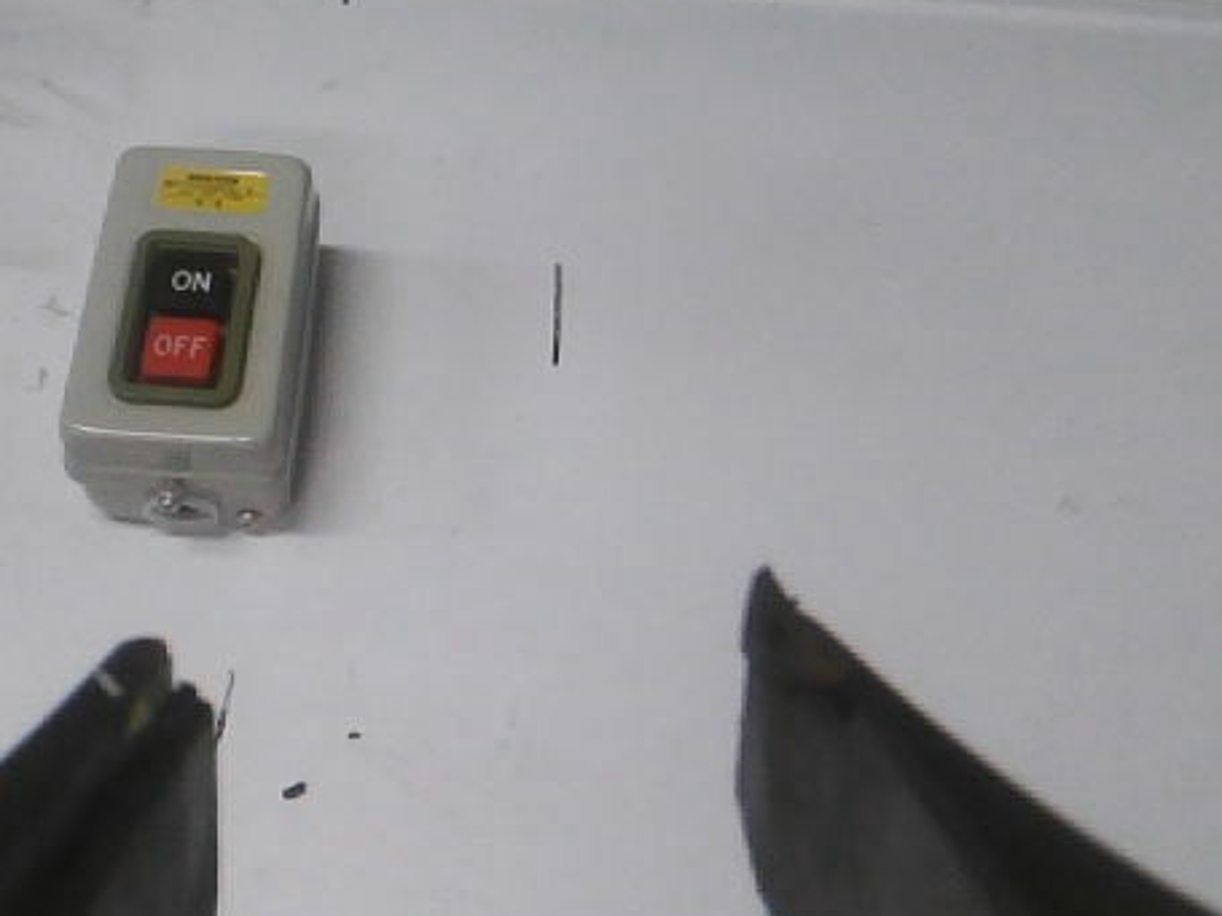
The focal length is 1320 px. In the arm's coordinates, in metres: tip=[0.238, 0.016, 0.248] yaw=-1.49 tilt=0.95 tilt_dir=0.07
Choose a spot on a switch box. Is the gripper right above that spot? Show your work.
Switch box: at (186, 388)
Spot straight below the gripper: below the image
Offset right in the image ≈ -0.068 m
Offset up in the image ≈ 0.142 m
Image right, in the arm's axes = (cos(yaw), sin(yaw)) = (cos(-1.49), sin(-1.49)) = (0.081, -0.997)
Image up, in the arm's axes = (-sin(yaw), cos(yaw)) = (0.997, 0.081)
Move = offset right × image right + offset up × image up = -0.068 × (0.081, -0.997) + 0.142 × (0.997, 0.081) = (0.136, 0.079) m
Target = tip + move = (0.238, 0.016) + (0.136, 0.079) = (0.374, 0.095) m
Length of the move = √(0.136² + 0.079²) = 0.157 m
Lined up (within 0.02 m)? 0.157 ≥ 0.02, so no
